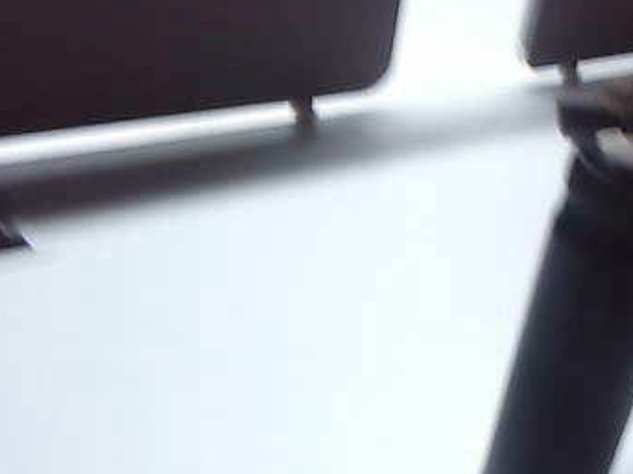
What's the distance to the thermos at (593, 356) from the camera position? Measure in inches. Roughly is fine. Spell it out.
Fifteen inches
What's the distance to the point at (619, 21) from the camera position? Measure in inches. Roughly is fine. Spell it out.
Forty-one inches
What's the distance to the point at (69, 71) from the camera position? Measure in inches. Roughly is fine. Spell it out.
Twenty-seven inches
